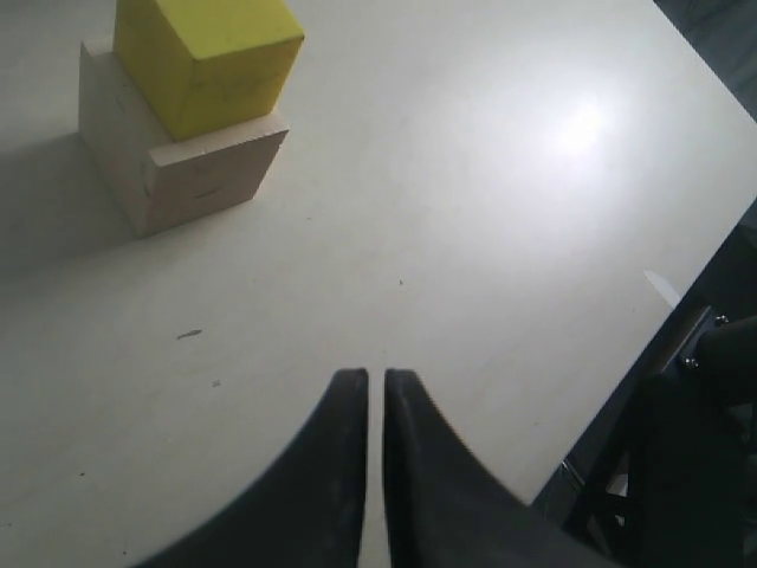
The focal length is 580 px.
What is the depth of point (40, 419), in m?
0.29
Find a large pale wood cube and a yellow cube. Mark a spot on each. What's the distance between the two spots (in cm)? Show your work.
Large pale wood cube: at (167, 182), depth: about 30.0 cm
Yellow cube: at (208, 62), depth: about 25.1 cm
Difference across the image: about 5.8 cm
Depth difference = 30.0 - 25.1 = 4.9 cm
Distance = sqrt(difference across the image^2 + depth difference^2) = sqrt(5.8^2 + 4.9^2) = 7.6 cm
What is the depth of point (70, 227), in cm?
33.1
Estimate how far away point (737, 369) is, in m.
0.48
